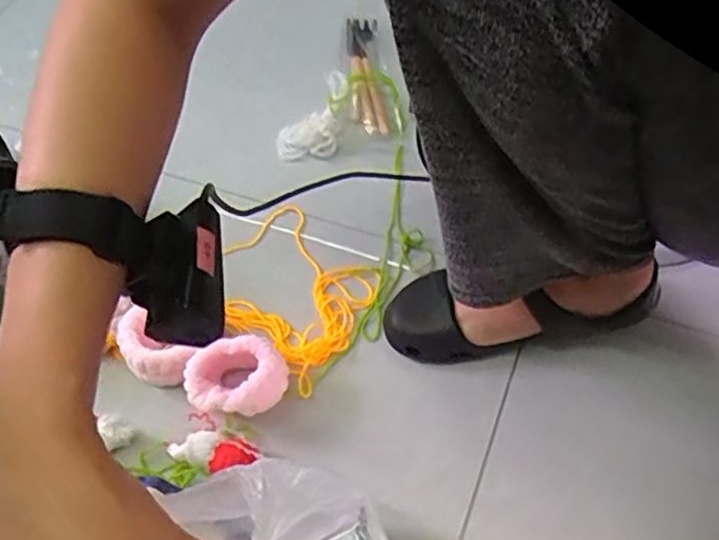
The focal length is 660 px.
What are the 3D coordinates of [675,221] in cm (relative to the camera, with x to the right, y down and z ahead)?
(20.3, -3.1, 42.2)

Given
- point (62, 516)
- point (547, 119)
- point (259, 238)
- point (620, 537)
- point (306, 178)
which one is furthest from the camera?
point (306, 178)

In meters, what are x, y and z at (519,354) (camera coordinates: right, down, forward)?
(0.138, 0.073, 0.567)

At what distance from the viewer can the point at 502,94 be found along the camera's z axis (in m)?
0.298

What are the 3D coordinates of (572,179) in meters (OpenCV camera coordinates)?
(0.113, -0.048, 0.349)

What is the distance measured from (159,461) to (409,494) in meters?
0.202

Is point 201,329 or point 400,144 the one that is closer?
point 201,329

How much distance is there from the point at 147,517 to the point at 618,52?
271mm

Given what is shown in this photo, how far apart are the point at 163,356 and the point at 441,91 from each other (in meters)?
0.327

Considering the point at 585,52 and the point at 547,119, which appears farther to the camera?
the point at 547,119

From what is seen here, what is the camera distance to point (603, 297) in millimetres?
518

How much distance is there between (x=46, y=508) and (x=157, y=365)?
29.7 cm

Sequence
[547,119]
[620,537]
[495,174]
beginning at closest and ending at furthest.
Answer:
[547,119] < [495,174] < [620,537]

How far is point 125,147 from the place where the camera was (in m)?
0.309

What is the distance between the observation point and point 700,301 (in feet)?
2.087

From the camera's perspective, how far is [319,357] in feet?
1.880

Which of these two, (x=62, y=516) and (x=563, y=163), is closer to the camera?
(x=62, y=516)

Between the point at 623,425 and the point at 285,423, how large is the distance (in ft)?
0.904

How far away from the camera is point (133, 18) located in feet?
0.987

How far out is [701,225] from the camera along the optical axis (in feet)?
1.374

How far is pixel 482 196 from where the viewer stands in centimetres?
39.1

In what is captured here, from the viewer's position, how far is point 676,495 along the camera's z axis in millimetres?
501

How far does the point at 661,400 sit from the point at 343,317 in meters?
0.278
